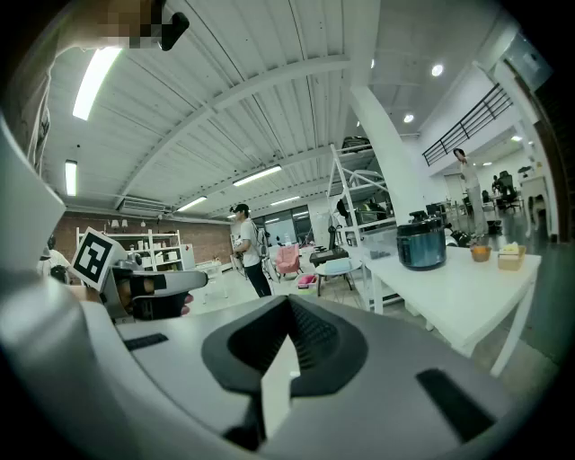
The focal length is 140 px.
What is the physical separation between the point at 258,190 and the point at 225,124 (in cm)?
294.9

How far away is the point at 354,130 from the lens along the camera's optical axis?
1967mm

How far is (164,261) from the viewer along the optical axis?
3.18 m

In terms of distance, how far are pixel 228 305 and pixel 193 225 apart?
382.0 cm

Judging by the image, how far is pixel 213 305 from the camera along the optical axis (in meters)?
2.37

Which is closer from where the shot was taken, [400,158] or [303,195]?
[400,158]

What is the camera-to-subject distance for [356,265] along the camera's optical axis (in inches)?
47.21

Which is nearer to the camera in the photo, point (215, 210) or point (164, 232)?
point (164, 232)

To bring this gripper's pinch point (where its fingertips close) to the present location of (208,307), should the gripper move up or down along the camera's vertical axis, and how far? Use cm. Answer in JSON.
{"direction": "down", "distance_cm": 157.0}

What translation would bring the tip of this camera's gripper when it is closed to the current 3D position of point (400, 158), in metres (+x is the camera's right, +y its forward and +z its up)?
(1.117, 0.907, 0.720)

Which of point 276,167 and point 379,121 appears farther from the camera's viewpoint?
point 276,167

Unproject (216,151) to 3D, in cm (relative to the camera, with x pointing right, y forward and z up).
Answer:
(-132.3, 219.5, 141.9)

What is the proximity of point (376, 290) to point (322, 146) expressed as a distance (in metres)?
3.00

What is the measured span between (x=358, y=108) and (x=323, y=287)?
2816 mm

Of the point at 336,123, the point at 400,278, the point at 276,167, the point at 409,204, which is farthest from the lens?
the point at 276,167

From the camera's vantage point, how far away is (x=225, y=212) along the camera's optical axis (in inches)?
199.09

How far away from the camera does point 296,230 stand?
4989 mm

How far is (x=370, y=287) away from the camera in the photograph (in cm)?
131.5

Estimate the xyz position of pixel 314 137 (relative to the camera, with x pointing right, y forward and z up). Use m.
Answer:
(0.545, 2.426, 1.795)

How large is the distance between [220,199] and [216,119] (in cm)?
332.7

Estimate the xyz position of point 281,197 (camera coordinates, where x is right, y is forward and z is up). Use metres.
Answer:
(-0.202, 4.938, 1.088)

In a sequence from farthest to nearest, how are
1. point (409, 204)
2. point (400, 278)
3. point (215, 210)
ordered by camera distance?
point (215, 210) > point (409, 204) > point (400, 278)

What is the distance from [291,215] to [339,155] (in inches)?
143.44

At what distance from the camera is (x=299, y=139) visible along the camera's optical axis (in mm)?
2415

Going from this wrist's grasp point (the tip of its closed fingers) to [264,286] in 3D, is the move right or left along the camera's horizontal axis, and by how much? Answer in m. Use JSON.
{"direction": "left", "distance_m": 0.314}

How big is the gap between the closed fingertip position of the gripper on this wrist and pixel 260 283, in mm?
1895

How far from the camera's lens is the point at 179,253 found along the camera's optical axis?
3.73 meters
